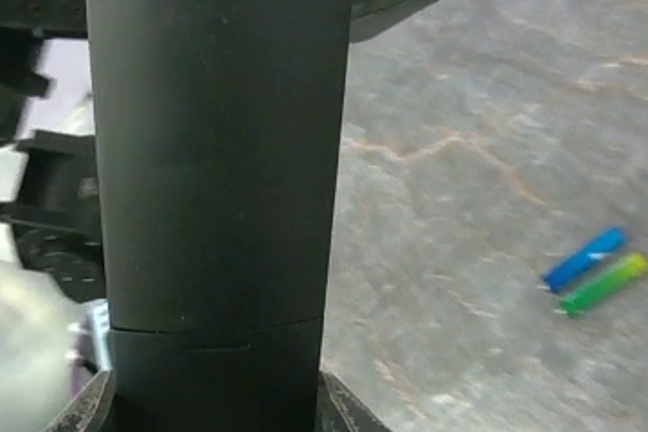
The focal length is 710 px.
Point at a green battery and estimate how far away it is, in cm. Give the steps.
Pixel: (632, 267)
Edges: (562, 310), (646, 258)
Size in the image = sqrt((646 - 562)^2 + (310 - 258)^2) = 99 px
Physical size ≈ 4.4 cm
Distance = focal length * physical size / size in the image = 710 * 4.4 / 99 = 31.6 cm
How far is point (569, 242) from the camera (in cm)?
36.0
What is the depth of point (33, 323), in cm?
62.1
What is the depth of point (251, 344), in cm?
12.2
